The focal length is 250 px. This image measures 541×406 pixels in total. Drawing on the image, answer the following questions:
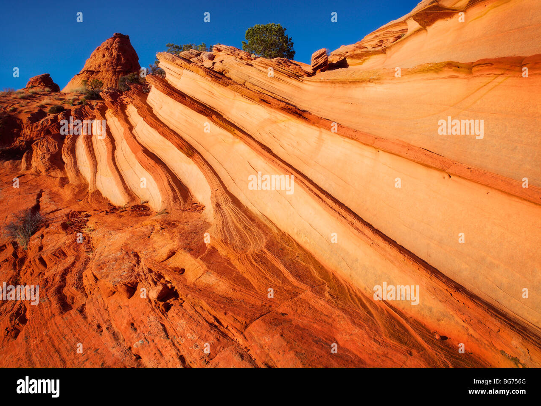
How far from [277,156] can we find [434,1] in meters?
6.76

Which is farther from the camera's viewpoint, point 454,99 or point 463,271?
point 454,99

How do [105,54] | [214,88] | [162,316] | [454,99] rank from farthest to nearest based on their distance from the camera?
[105,54], [214,88], [454,99], [162,316]

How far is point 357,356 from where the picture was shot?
11.7 ft

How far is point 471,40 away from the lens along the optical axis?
22.3 ft

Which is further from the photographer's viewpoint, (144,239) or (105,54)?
(105,54)

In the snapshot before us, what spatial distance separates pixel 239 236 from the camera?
20.1ft

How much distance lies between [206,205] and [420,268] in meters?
5.89

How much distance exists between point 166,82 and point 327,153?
9444 millimetres

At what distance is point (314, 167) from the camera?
715cm

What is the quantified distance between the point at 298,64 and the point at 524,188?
37.4 ft

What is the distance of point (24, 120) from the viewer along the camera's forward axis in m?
16.7

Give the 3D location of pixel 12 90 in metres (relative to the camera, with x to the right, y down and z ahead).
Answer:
(-23.85, -10.36, 23.15)

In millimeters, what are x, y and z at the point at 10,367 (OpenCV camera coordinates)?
(-4195, 2648, 4055)

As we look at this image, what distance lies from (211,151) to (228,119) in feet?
5.42

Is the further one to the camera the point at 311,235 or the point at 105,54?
the point at 105,54

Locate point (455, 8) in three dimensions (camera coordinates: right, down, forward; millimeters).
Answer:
(5533, -5821, 7469)

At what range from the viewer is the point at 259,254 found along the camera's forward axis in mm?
5595

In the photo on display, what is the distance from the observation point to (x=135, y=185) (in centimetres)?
990

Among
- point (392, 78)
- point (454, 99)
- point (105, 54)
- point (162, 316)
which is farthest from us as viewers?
point (105, 54)

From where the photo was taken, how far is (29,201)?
10.1 metres

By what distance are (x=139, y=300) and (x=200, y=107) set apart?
8.01 meters

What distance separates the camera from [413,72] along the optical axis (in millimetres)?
6723
